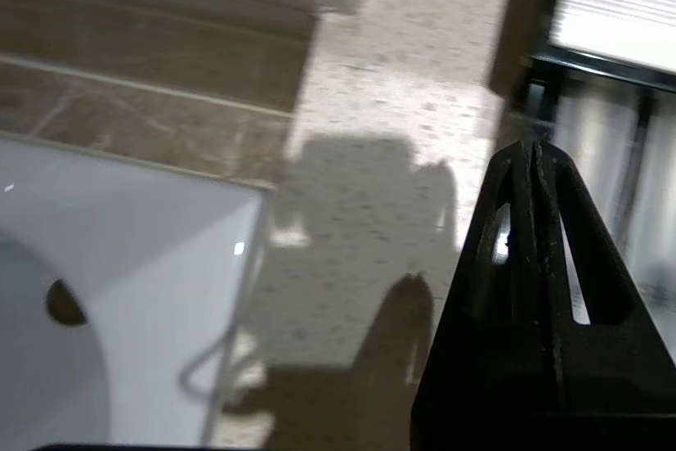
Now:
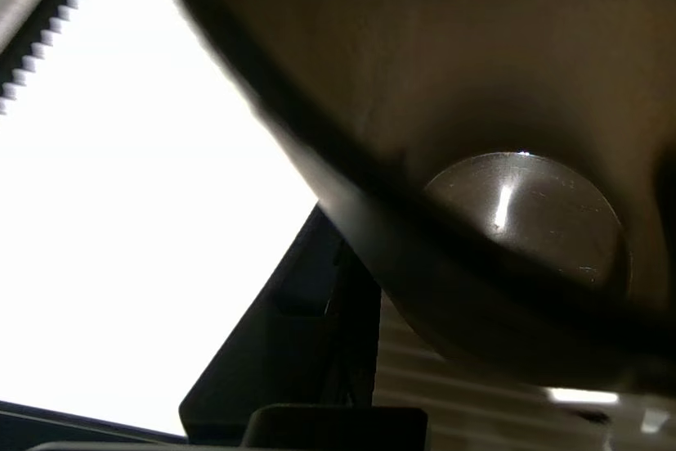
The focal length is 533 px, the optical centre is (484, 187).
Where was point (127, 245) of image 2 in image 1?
out of view
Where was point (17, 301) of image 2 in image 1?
[646, 13]
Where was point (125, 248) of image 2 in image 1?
out of view
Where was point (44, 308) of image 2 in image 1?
[664, 18]
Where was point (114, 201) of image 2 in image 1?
out of view
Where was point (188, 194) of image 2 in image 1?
out of view
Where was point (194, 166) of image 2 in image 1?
out of view
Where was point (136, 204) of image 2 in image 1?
out of view
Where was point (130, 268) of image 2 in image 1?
out of view
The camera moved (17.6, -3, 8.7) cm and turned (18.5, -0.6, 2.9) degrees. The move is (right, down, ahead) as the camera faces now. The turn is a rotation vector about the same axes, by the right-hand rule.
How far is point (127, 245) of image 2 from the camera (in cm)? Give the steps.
In image 1: out of view, so can't triangulate
Depth ≈ 13.4 cm
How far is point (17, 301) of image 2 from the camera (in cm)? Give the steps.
In image 1: (646, 13)
Lens distortion: small
With the camera's turn undone = (646, 13) rotated by (-18.5, 0.6, -2.9) degrees = (639, 183)
Parallax in x = 639 − 17 = 622 px
Pixels from centre = 639 − 484 = 155 px
Depth = (focal length × move right − pixels from centre × move ahead) ÷ parallax = (533 × 17.6 − 155 × 8.7) ÷ 622 = (9380.8 − 1348.5) ÷ 622 = 8032.3 ÷ 622 = 12.9 cm
